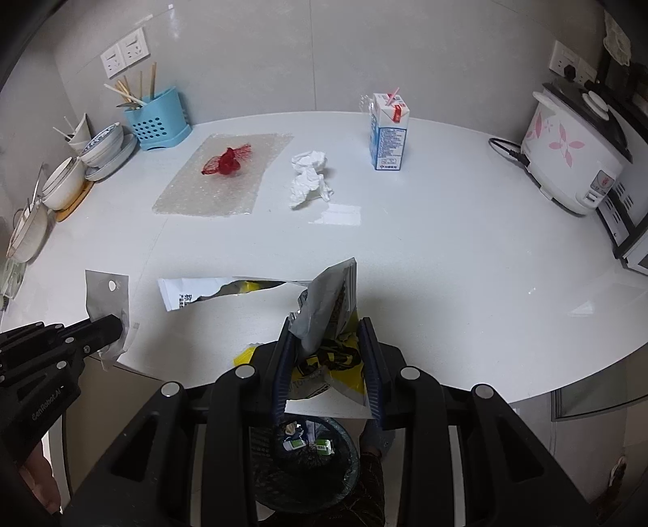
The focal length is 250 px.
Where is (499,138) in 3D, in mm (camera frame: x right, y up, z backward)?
(414, 307, -448)

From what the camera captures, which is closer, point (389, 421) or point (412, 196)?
point (389, 421)

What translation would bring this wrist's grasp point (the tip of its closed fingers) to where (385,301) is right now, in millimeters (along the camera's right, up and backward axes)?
(56, -2, -123)

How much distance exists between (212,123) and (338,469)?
907 mm

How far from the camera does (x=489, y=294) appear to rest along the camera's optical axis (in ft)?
0.821

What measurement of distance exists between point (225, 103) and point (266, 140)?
0.635ft

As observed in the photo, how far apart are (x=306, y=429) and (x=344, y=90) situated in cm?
87.5

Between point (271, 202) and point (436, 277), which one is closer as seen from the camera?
point (436, 277)

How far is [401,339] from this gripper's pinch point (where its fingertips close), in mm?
128

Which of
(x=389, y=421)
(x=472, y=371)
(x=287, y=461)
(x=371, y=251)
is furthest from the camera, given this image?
(x=287, y=461)

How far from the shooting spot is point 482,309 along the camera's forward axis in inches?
9.50

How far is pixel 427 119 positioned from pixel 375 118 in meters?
0.246

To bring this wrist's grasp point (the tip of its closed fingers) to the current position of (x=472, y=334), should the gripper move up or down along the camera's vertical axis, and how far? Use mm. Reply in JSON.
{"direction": "down", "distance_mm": 38}

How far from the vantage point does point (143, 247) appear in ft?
0.980

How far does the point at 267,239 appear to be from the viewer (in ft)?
0.972

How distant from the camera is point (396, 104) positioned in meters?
0.278

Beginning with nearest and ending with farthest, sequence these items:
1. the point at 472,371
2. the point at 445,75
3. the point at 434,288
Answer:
the point at 472,371 < the point at 434,288 < the point at 445,75

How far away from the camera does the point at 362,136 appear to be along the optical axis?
418 millimetres

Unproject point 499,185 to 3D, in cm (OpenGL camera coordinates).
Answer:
(30.0, 13.9, -35.3)

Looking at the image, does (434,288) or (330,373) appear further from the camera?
(434,288)

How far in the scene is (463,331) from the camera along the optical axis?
0.755ft

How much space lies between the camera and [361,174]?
1.173 ft

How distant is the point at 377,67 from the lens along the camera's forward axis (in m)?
0.374

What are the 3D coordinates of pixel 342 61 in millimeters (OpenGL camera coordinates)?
(23, 396, -369)

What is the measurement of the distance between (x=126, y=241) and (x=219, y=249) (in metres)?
0.195

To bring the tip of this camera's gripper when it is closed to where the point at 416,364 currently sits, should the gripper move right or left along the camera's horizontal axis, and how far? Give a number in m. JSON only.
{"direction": "right", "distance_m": 0.082}

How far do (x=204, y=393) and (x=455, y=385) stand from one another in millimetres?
225
